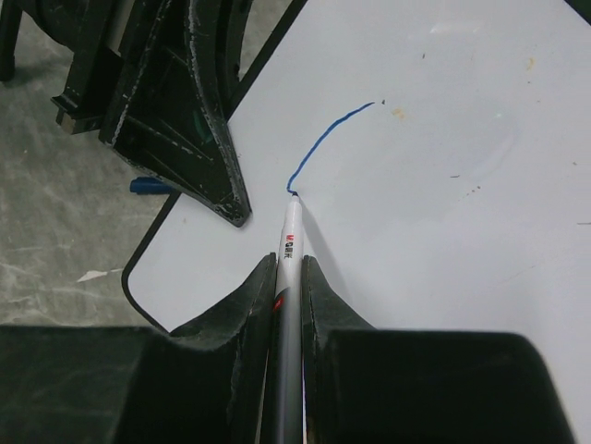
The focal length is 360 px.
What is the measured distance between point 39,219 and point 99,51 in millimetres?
219

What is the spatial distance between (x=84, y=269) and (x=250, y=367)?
28.9 cm

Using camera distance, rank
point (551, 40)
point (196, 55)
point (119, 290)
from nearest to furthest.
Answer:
point (551, 40), point (196, 55), point (119, 290)

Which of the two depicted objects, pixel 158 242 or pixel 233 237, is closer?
pixel 233 237

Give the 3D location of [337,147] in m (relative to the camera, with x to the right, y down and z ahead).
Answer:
(0.017, -0.036, 0.180)

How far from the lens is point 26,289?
0.999 feet

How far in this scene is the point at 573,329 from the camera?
0.595ft

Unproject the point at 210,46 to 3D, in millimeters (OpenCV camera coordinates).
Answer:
(-43, -81, 169)

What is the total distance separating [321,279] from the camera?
11.7 centimetres

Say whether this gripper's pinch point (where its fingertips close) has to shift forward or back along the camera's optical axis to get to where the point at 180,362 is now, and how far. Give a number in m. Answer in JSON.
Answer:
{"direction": "back", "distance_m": 0.105}

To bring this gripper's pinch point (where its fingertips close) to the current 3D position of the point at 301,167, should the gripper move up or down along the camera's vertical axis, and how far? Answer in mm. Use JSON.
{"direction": "up", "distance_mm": 46}

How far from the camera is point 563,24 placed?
134mm

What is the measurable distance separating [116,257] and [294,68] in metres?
0.23

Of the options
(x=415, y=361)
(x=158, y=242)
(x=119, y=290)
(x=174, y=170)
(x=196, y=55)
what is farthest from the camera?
(x=119, y=290)

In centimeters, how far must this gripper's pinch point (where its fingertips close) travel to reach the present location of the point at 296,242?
1.0

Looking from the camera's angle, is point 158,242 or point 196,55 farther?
point 158,242

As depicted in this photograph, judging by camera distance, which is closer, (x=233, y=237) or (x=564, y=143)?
(x=564, y=143)

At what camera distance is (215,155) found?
0.626 feet

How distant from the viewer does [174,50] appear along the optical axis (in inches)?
6.64

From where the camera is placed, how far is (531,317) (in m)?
0.18

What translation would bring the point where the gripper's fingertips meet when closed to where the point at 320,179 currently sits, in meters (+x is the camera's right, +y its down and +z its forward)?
(0.015, -0.039, 0.040)

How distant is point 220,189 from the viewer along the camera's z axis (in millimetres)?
199

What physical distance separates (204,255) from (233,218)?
4.1 centimetres

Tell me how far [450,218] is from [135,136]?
0.551 ft

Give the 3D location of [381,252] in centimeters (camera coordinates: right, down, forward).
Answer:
(4.2, 1.7, 19.4)

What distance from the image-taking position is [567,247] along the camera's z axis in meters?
0.17

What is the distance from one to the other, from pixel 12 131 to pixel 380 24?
1.109ft
